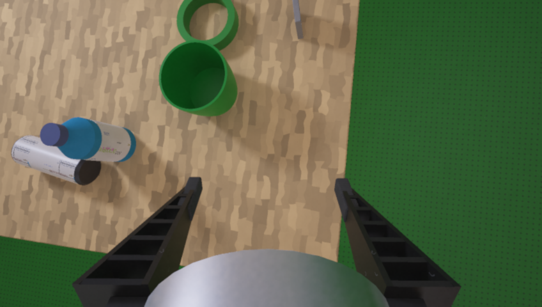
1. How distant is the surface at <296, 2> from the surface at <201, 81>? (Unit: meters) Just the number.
0.191
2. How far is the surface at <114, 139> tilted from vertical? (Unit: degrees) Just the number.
0
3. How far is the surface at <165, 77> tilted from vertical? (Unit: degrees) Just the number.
2
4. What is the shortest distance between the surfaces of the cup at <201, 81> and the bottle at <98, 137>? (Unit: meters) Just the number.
0.109
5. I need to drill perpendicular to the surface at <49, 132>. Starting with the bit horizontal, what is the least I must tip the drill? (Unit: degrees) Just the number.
90
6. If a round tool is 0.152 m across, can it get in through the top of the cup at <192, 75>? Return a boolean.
False
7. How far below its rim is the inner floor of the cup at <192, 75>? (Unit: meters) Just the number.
0.077
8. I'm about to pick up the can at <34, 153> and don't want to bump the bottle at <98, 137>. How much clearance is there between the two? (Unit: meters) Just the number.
0.005
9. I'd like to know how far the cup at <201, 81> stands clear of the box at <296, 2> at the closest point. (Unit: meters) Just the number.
0.111
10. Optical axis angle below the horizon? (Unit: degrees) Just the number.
80
